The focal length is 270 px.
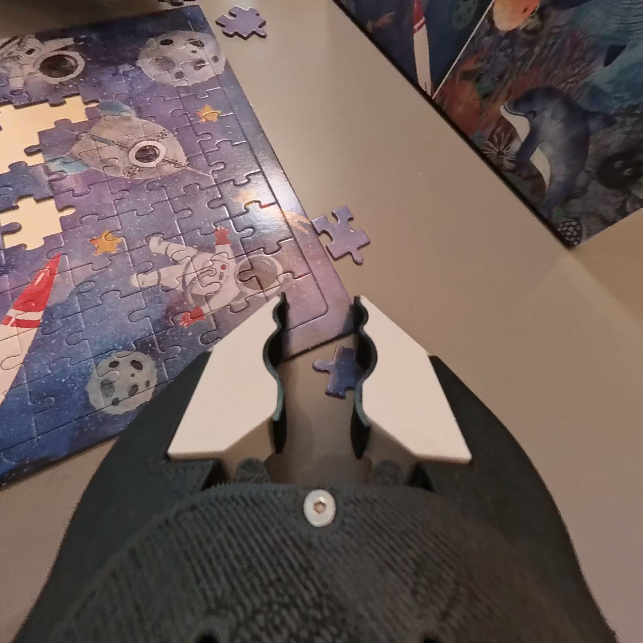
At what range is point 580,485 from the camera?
0.138 meters

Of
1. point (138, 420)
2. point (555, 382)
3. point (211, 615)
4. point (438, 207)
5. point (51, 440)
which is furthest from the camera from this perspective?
point (438, 207)

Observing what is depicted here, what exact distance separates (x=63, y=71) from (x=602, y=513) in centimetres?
42.9

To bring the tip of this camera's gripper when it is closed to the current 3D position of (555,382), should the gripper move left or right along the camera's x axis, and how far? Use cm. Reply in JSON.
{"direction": "right", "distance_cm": 13.2}

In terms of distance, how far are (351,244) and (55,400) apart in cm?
17.7

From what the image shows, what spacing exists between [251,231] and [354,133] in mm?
109

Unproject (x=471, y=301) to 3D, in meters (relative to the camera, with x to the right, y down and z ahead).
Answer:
(0.091, -0.012, 0.164)

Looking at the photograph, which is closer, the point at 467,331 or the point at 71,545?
the point at 71,545

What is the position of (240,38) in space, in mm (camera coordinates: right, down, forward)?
(-65, -227, 217)

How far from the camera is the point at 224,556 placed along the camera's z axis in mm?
44

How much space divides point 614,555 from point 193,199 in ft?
0.967

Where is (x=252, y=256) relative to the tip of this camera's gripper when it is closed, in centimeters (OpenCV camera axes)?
(-4.2, -2.5, 1.0)

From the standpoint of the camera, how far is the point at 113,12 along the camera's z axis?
0.213m

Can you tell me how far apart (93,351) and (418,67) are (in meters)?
0.292

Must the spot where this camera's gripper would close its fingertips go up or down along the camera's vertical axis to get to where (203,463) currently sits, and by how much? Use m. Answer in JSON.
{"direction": "down", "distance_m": 0.046}

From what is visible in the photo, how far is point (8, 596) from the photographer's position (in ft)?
0.364

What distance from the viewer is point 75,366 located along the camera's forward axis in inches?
5.42

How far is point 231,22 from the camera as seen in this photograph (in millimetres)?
219

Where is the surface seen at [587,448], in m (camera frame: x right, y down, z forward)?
(0.142, 0.068, 0.144)

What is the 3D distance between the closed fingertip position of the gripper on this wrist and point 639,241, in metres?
0.225

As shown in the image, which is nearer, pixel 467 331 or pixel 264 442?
pixel 264 442

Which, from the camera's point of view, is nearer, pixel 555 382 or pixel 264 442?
pixel 264 442

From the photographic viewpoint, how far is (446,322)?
0.159 m

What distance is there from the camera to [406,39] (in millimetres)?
205

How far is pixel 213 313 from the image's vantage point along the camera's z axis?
0.494ft

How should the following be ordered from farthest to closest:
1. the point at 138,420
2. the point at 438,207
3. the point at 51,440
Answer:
the point at 438,207 → the point at 51,440 → the point at 138,420

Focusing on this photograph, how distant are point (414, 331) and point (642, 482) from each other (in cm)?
13.8
